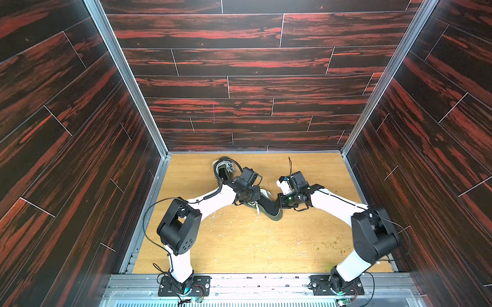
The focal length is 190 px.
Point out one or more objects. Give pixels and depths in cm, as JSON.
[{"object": "aluminium front rail", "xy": [295, 285], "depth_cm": 76.5}]
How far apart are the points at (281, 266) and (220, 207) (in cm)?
42.8
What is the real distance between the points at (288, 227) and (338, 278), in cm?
29.5
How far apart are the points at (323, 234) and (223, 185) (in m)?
0.566
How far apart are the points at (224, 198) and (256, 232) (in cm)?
33.9
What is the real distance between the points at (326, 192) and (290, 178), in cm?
15.9
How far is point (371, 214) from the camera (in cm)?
50.8
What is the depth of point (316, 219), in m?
0.946
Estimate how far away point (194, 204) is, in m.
0.518
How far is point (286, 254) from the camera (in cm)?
83.7
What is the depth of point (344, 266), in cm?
62.0
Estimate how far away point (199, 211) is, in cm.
50.3
